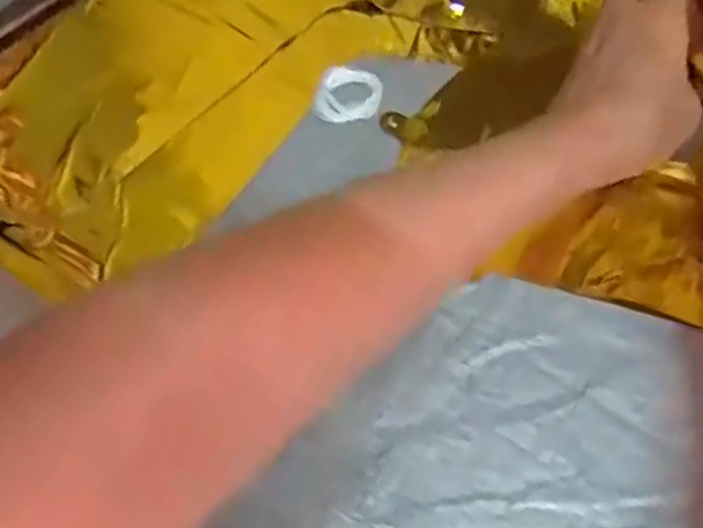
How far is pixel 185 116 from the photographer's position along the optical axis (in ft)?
1.461

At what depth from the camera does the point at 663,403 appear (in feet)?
1.148

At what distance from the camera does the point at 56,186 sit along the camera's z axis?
0.405 meters

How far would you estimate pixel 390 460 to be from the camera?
333mm

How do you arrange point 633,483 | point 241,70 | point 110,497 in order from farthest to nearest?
point 241,70 > point 633,483 > point 110,497

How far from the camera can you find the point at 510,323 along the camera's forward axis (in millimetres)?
373

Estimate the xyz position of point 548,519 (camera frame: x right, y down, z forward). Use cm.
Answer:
(8.5, 11.1, 32.3)

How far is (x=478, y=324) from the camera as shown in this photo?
37.3cm

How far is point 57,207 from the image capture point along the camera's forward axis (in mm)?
399

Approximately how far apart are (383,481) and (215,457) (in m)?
0.119

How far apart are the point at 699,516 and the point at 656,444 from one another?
1.34 inches

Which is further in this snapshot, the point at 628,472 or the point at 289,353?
the point at 628,472

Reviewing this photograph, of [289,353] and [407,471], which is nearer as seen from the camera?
[289,353]

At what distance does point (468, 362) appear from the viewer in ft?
1.187

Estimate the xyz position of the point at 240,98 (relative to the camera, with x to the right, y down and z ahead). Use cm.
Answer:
(-6.7, -10.1, 45.4)

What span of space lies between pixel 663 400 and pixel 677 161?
156 millimetres

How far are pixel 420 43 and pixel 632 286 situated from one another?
205 mm

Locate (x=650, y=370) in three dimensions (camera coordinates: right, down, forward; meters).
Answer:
(0.143, 0.051, 0.357)

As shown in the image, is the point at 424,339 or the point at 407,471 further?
the point at 424,339

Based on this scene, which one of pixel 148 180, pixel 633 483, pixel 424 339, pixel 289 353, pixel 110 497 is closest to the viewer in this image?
pixel 110 497

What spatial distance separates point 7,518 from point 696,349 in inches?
12.27

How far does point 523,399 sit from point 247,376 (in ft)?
0.551

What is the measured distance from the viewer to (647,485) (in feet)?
1.086
